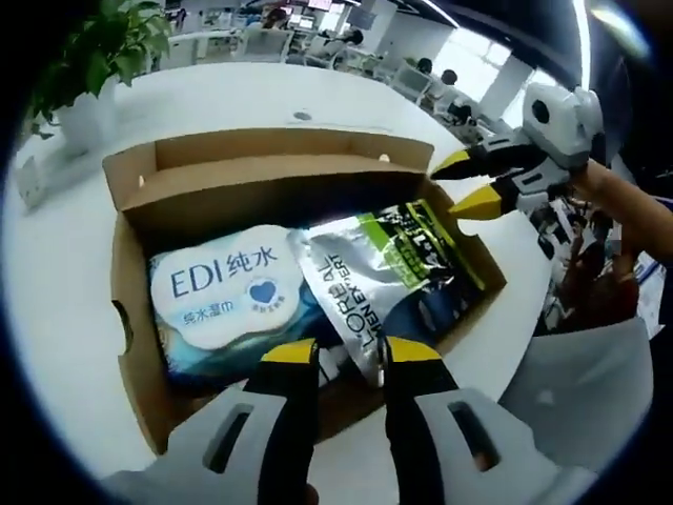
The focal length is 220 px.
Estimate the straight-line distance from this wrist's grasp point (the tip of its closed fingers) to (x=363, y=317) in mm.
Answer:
19

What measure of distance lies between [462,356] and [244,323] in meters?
0.245

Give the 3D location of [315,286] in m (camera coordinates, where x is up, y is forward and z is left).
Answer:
(-0.026, 0.138, 0.018)

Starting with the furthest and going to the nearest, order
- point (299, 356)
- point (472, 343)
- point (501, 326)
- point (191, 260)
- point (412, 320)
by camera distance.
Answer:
point (501, 326) > point (472, 343) > point (412, 320) > point (191, 260) > point (299, 356)

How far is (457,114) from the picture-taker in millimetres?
3453

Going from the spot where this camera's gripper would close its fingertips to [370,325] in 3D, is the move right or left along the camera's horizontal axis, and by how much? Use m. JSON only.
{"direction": "right", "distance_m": 0.019}

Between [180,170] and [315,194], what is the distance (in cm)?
16.6

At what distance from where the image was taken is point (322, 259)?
15.1 cm

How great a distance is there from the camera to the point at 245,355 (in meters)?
0.112

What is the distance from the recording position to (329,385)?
0.139 m

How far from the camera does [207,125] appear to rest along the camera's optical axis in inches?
11.67

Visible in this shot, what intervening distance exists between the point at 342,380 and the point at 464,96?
5.180 m

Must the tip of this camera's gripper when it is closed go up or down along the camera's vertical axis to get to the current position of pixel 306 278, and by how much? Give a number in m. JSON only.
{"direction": "up", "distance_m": 0.029}

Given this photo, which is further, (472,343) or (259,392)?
(472,343)

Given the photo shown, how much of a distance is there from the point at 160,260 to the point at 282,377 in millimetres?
119

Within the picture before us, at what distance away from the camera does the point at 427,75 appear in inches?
84.85

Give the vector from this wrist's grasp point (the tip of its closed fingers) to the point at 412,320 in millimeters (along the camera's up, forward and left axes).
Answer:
(-2, 21, -50)

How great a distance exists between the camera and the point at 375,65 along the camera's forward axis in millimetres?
2942

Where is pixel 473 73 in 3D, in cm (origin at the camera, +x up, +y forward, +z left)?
(399.4, 336.0, -298.8)

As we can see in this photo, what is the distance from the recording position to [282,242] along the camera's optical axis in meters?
0.150

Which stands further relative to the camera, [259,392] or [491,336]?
[491,336]

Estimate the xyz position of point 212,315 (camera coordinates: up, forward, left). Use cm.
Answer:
(-4.1, 10.9, 7.7)

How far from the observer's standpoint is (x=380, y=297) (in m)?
0.148

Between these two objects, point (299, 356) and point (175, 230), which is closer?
point (299, 356)

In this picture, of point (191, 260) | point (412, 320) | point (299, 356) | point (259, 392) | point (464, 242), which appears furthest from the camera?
point (464, 242)

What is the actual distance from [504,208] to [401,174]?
0.358ft

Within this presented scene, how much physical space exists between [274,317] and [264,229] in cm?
6.3
